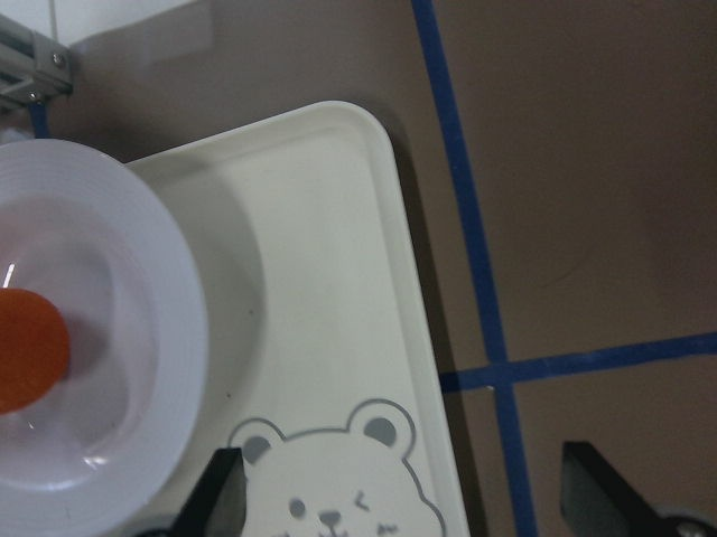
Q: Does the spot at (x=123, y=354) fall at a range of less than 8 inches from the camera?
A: no
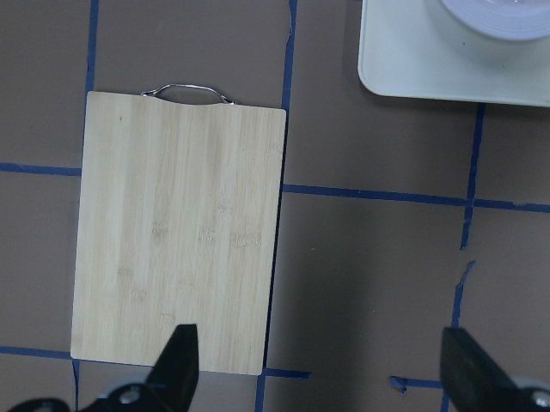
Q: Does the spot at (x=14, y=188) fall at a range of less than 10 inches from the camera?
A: no
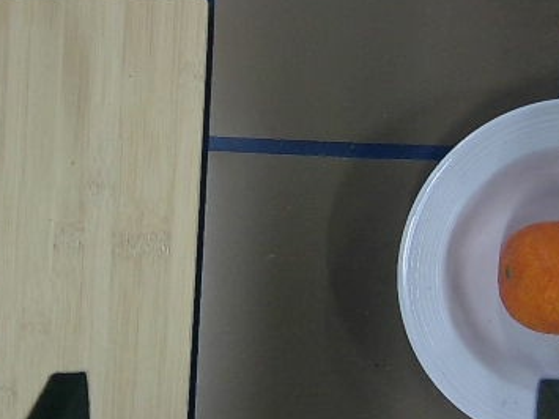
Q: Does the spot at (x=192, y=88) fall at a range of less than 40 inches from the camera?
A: yes
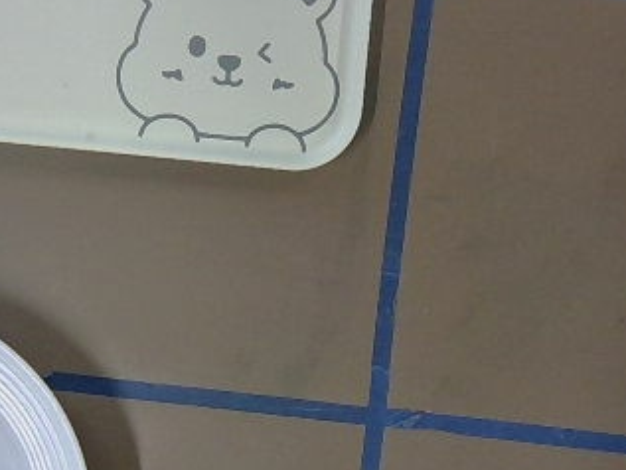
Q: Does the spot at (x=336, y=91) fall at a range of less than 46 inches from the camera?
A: yes
